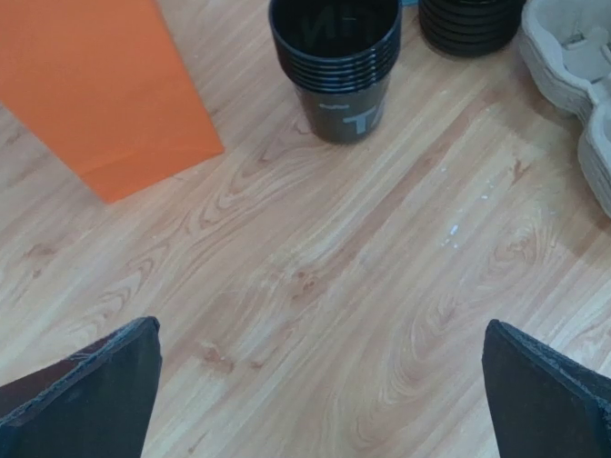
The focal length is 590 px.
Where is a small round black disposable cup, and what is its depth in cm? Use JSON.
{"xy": [336, 11], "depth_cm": 44.0}
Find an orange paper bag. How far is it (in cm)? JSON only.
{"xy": [34, 2], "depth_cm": 31.5}
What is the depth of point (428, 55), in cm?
52.5
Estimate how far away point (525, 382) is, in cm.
11.8
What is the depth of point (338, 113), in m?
0.45
